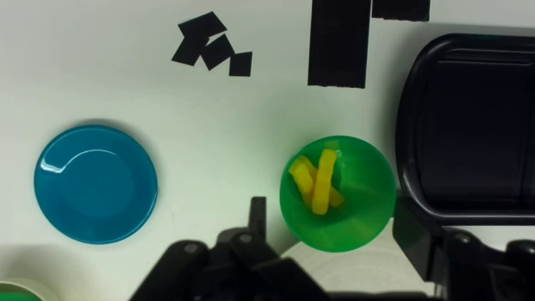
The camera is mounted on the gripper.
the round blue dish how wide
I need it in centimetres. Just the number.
9.8

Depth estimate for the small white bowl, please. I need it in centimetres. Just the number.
26.3

